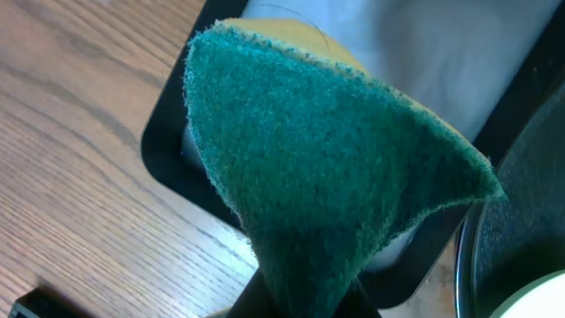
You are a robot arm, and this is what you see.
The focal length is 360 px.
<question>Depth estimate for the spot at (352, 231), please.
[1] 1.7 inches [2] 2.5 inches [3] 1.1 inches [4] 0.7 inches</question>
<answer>2</answer>
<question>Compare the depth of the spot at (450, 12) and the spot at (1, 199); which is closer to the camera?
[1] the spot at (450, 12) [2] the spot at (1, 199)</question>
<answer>1</answer>
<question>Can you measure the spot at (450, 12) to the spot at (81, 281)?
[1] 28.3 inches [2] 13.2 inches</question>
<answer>2</answer>
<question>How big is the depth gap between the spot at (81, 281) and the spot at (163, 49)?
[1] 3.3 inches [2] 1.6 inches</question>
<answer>2</answer>
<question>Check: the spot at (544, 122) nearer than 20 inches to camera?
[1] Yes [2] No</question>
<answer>1</answer>
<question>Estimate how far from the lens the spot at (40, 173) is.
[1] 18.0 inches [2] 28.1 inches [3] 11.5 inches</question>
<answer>3</answer>
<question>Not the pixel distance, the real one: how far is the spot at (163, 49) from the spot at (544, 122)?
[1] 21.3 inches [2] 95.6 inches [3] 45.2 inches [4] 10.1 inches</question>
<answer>4</answer>
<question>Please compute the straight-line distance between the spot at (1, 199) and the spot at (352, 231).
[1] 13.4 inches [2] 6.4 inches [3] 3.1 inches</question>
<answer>1</answer>
